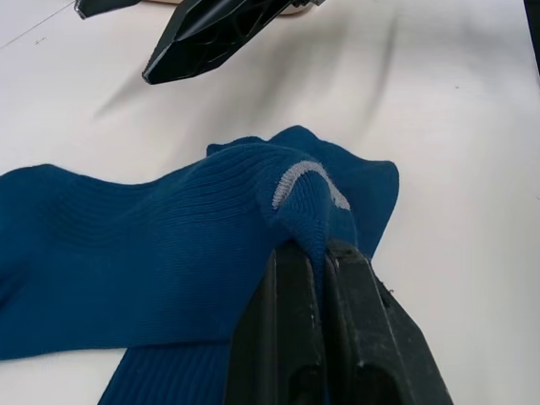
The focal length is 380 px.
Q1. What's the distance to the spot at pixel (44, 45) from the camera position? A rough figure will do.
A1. The spot at pixel (44, 45) sits about 0.30 metres away.

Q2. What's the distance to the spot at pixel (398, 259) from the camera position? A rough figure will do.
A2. The spot at pixel (398, 259) sits about 0.16 metres away.

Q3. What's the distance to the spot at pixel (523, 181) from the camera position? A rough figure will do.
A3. The spot at pixel (523, 181) sits about 0.19 metres away.

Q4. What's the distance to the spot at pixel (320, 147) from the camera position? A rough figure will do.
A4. The spot at pixel (320, 147) sits about 0.20 metres away.

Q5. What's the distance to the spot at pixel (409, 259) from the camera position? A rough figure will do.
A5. The spot at pixel (409, 259) sits about 0.16 metres away.

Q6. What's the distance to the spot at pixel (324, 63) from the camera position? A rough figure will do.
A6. The spot at pixel (324, 63) sits about 0.27 metres away.

